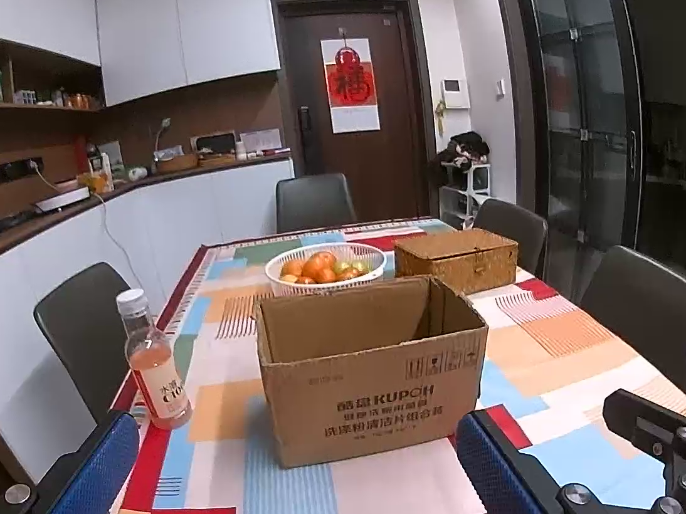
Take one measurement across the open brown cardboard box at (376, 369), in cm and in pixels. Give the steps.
Physical size ~ 20.8 cm
Edge pixels: (363, 285), (389, 451)
Size in pixels = sqrt((389 - 363)**2 + (451 - 285)**2) = 168 px
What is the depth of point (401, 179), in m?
2.610
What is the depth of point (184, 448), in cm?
46.7
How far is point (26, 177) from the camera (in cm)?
149.6
